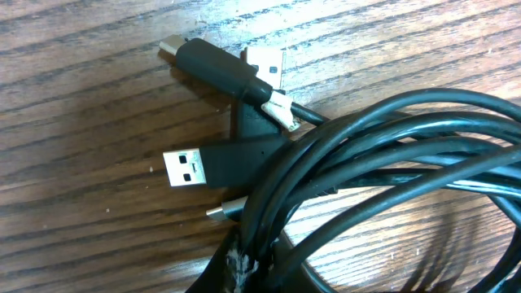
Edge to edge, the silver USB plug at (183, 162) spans 0.5 in.
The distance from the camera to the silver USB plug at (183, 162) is 3.4 in.
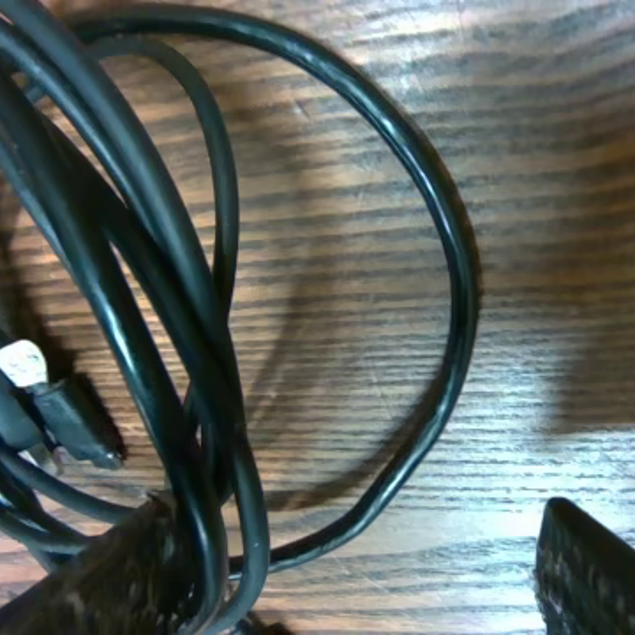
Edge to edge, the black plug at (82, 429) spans 0.5 in.
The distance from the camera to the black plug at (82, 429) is 5.2 in.
